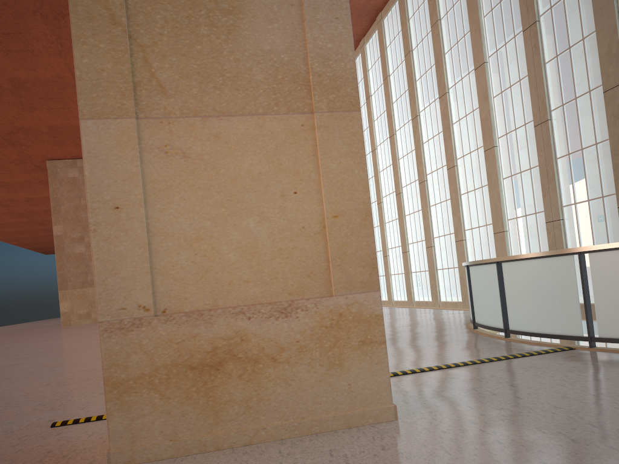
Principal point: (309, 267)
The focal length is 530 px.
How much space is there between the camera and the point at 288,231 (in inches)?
232

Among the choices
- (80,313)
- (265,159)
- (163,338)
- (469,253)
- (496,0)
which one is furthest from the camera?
(80,313)

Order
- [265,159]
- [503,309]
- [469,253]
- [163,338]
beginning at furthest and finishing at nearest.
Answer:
[469,253]
[503,309]
[265,159]
[163,338]

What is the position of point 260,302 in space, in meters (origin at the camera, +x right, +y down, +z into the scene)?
(-0.53, 0.38, 5.77)

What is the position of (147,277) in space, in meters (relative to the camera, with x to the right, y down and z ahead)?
(-1.67, 0.10, 5.50)

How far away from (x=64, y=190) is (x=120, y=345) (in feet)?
185

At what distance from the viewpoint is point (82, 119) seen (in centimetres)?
545

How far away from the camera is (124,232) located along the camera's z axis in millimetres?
5475

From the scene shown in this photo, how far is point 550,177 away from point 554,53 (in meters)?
4.15

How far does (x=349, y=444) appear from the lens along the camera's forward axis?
5274 millimetres

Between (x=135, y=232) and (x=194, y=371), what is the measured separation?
1.56 metres

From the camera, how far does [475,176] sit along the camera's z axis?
2372 cm

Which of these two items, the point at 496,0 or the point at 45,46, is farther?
the point at 45,46

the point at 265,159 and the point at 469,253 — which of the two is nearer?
the point at 265,159

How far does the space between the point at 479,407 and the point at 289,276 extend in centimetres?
266

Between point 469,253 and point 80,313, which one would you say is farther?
point 80,313

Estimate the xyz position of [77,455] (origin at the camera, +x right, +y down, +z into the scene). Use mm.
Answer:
(-2558, 2079, 5886)

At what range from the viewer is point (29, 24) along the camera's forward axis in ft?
95.8

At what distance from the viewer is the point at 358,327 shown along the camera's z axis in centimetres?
597

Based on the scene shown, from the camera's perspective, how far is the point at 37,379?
13139mm

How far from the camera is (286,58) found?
5992 mm

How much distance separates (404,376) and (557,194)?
510 inches

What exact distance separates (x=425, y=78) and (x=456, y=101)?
3.49 metres
